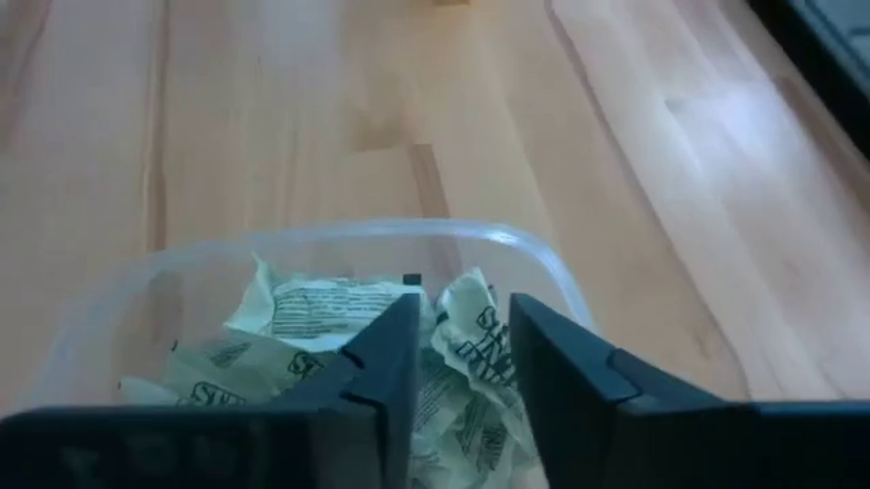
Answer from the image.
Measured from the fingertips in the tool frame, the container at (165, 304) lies 11.0 cm left, 2.3 cm down and 4.9 cm forward.
